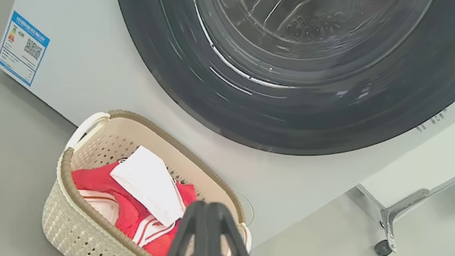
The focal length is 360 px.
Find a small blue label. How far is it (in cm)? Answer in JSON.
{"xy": [25, 42], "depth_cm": 55.7}
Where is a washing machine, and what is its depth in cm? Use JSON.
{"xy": [304, 24], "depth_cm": 49.9}
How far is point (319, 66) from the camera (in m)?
0.50
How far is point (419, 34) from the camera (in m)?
0.42
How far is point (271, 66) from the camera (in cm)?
51.6
